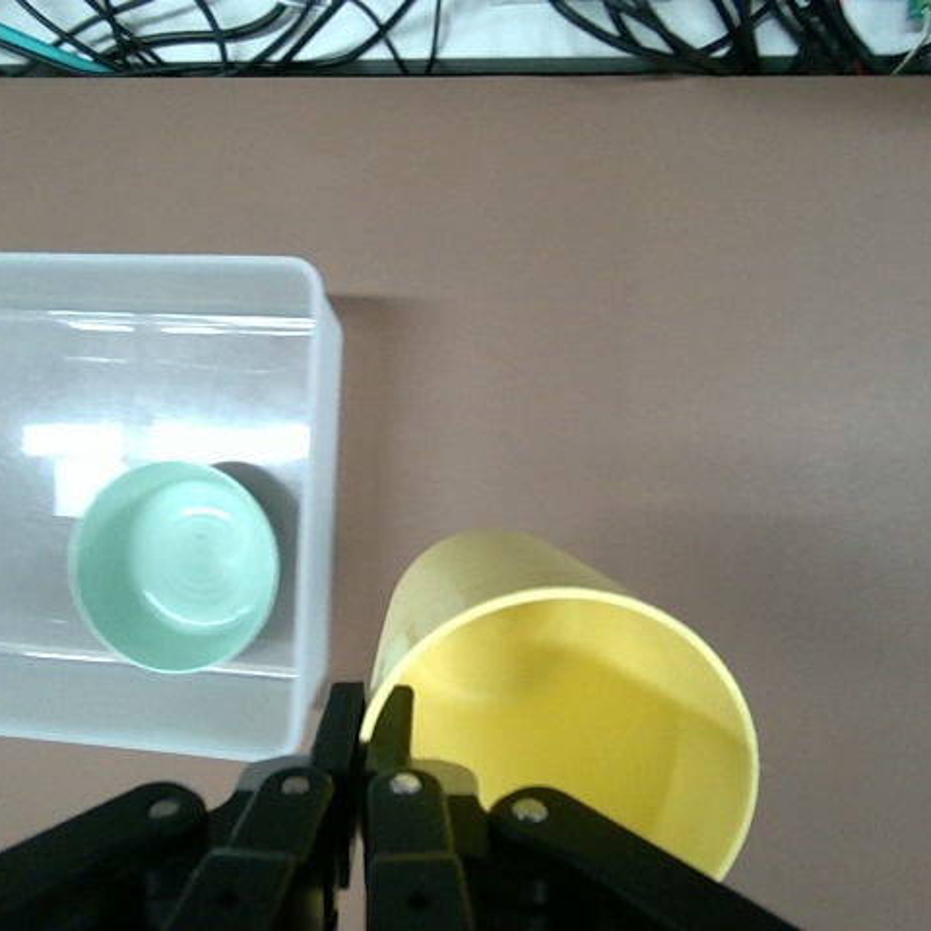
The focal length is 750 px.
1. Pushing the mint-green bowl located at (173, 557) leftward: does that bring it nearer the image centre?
no
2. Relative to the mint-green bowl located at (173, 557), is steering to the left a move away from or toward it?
toward
